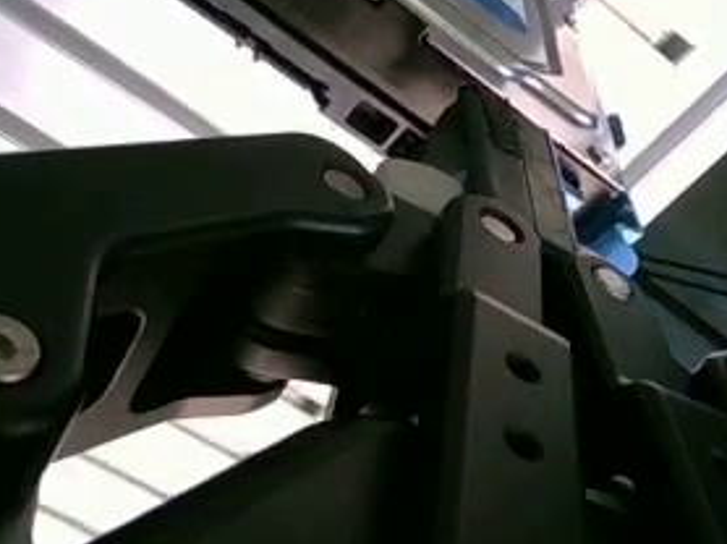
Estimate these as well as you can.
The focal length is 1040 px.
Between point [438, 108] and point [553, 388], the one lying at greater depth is point [438, 108].
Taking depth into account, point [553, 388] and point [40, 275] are 45 mm apart.
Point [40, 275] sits 84 mm from the camera.
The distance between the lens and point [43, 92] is 342 mm.
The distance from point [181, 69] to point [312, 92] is 177 mm.
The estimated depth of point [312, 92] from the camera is 171 mm.
